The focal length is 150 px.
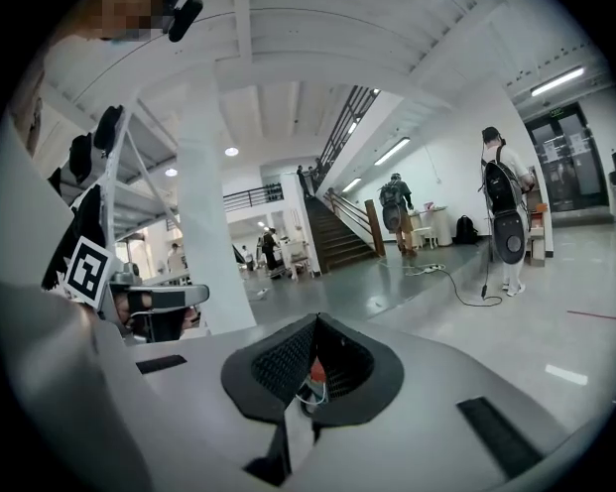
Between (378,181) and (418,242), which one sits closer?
(418,242)

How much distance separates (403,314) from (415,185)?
3.216m

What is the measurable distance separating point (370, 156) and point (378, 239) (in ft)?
7.036

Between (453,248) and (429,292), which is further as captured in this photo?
(453,248)

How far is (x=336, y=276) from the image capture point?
249.4 centimetres

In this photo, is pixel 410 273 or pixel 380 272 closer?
pixel 410 273

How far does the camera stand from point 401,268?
194.0 centimetres

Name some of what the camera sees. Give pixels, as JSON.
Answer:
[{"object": "red cleaner", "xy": [315, 373]}]

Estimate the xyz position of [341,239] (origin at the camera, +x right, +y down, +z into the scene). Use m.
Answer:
(0.869, -0.165, 3.790)

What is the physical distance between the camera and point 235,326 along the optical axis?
783mm

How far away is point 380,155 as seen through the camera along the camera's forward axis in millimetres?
3381

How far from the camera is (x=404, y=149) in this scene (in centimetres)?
284.7

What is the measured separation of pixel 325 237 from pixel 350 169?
6.667 ft

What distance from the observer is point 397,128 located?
90.48 inches

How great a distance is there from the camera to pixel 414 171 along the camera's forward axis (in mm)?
2803

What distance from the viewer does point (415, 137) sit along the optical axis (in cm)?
242.9

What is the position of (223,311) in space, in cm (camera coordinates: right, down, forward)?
(-47.7, 37.1, 75.3)

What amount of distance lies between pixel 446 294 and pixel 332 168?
164.31 inches
